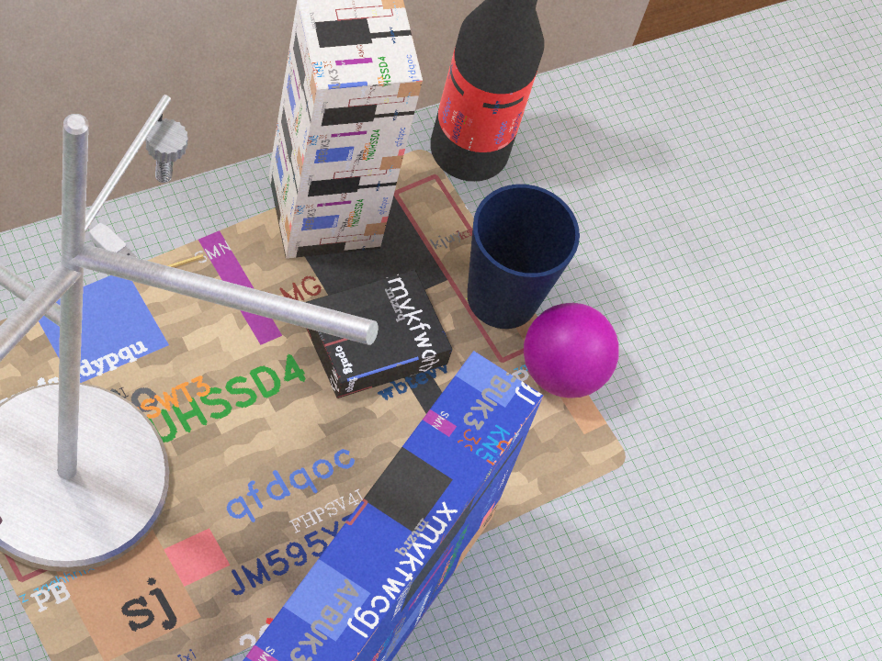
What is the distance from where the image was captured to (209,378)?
1615mm

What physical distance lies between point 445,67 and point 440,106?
30.55 inches

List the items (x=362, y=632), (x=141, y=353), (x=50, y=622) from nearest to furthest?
(x=362, y=632)
(x=50, y=622)
(x=141, y=353)

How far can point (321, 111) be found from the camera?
59.29 inches

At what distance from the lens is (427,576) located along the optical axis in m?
1.434

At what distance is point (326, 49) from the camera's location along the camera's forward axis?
1.497 m

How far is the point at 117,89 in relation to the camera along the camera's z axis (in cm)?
222.6

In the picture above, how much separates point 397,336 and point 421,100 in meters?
0.908

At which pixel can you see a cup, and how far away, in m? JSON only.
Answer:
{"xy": [518, 244], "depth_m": 1.666}

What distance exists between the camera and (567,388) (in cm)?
161.0

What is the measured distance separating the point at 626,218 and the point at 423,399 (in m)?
0.222

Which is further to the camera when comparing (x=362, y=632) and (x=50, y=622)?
(x=50, y=622)

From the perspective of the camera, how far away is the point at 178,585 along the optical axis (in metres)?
1.539

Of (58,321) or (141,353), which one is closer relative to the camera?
(58,321)

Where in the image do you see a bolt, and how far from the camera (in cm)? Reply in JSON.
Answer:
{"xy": [166, 147], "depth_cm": 133.7}

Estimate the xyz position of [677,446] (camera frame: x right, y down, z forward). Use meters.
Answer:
(0.167, 0.082, 1.645)

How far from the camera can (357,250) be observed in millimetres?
1679

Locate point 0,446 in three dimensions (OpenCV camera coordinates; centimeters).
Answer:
(-29.3, 7.7, 155.2)

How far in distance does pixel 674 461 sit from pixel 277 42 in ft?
2.641
